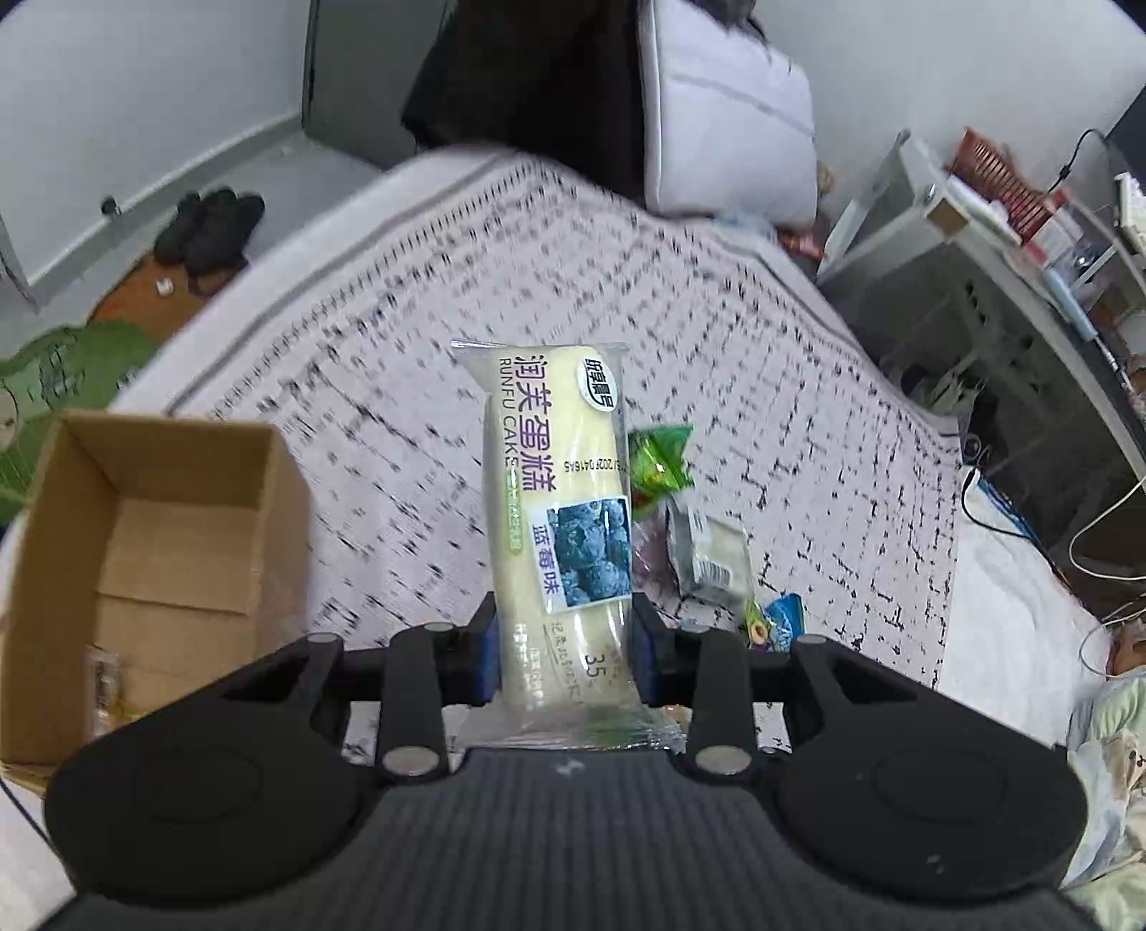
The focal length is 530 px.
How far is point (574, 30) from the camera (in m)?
0.397
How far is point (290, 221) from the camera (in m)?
1.024
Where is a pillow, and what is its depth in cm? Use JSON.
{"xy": [730, 137], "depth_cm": 51.5}
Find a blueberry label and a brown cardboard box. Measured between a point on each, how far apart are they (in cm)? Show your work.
Blueberry label: pixel (579, 541), depth ~ 13.7 cm
Brown cardboard box: pixel (165, 544), depth ~ 26.7 cm
Gap across the image ~ 26.2 cm
Depth gap = 26.7 - 13.7 = 13.0 cm
Straight-line distance = sqrt(gap across the image**2 + depth gap**2) = sqrt(26.2**2 + 13.0**2) = 29.2 cm
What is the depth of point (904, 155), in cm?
56.3
